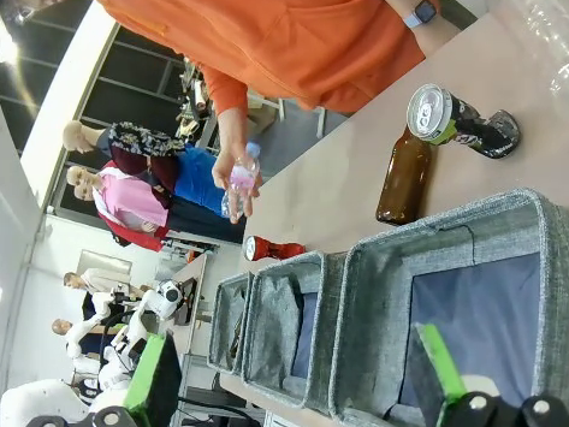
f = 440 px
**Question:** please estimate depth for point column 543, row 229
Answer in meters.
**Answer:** Depth: 0.286 m.

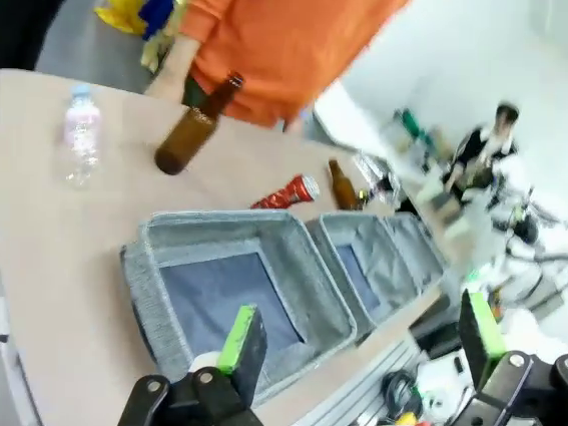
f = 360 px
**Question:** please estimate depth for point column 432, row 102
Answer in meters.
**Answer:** Depth: 3.206 m.

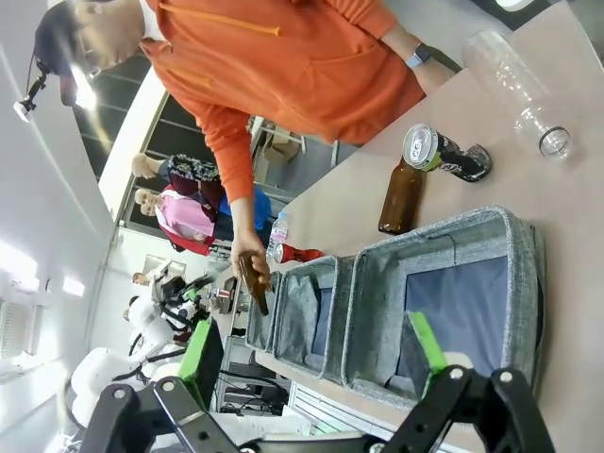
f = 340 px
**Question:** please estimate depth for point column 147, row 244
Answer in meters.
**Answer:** Depth: 5.717 m.

